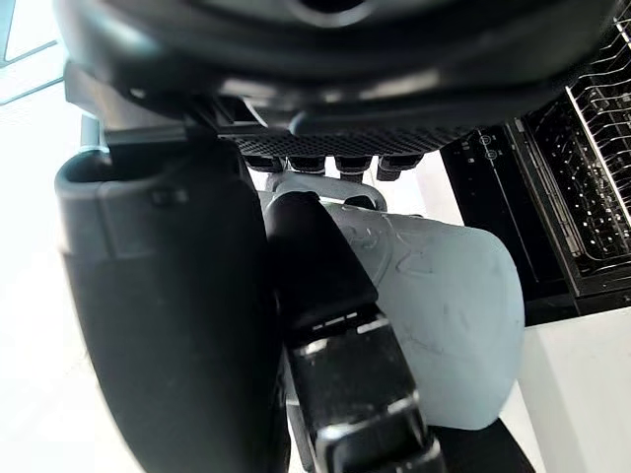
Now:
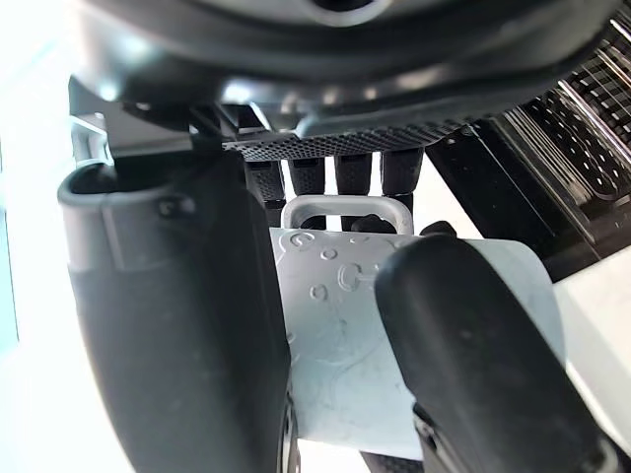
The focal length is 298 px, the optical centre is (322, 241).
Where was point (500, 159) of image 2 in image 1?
[508, 194]
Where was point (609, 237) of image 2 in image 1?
[594, 296]
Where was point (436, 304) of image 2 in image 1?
moved
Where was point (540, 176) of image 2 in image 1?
[542, 221]
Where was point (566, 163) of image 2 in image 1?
[567, 215]
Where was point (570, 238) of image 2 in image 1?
[554, 288]
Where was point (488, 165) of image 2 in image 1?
[496, 196]
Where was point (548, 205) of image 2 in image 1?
[542, 250]
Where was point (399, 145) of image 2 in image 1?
on the gripper
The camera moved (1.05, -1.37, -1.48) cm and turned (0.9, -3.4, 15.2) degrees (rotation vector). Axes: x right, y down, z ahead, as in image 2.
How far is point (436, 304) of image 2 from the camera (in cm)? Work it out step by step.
Same point in image 1: it moved, so can't triangulate
Depth ≈ 4.8 cm
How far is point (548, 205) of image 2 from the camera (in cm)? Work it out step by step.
Same point in image 1: (542, 250)
Lens distortion: small
Without the rotation = (542, 250) rotated by (-0.9, 3.4, -15.2) degrees = (565, 192)
Disparity in x = 565 − 548 = 17 px
Pixels from centre = 565 − 322 = 243 px
Depth = (focal length × move right − pixels from centre × move ahead) / disparity = (298 × 1.05 − 243 × (-1.48)) / 17 = (312.9 − (-359.64)) / 17 = 672.54 / 17 = 39.6 cm
